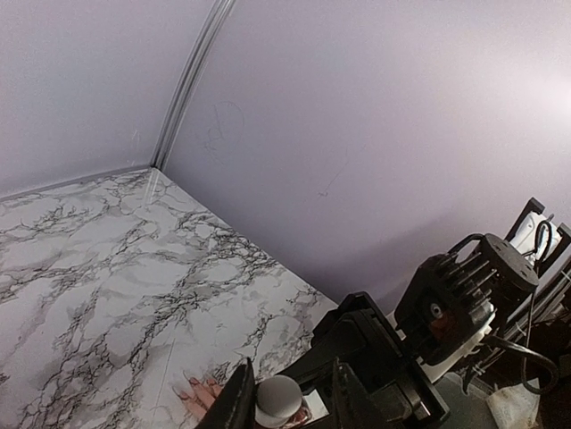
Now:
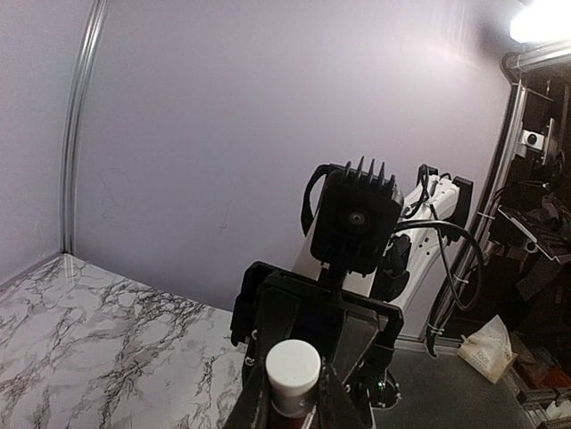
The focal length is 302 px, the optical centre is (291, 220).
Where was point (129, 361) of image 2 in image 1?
[189, 291]
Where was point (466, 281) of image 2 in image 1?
[524, 333]
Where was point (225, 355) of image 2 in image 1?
[282, 317]
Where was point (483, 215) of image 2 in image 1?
[565, 276]
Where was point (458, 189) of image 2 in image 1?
[560, 239]
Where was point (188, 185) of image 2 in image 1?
[302, 143]
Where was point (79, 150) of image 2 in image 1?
[200, 75]
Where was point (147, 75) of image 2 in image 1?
[291, 24]
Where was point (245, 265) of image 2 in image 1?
[330, 239]
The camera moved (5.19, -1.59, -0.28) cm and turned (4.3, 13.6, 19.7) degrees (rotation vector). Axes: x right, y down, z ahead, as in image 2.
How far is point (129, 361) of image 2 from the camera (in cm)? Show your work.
Match in image 1: (189, 291)
Lens distortion: too large to triangulate
Depth ≈ 42.3 cm
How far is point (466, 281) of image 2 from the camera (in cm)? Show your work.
Match in image 1: (524, 333)
Lens distortion: too large to triangulate
Depth ≈ 63.2 cm
